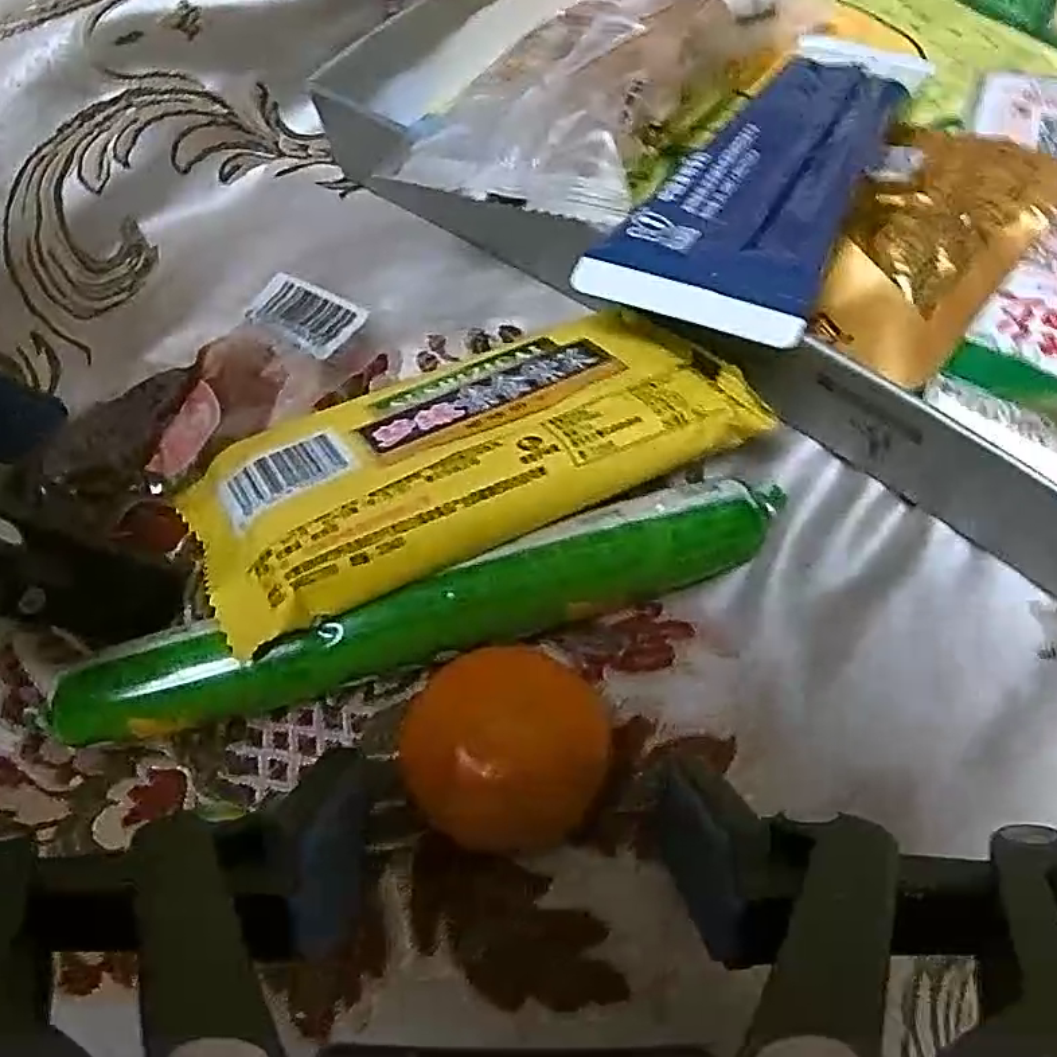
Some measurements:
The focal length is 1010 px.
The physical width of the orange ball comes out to 3 cm.
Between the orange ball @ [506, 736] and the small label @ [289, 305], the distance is 14 cm.
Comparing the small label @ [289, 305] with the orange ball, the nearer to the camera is the orange ball.
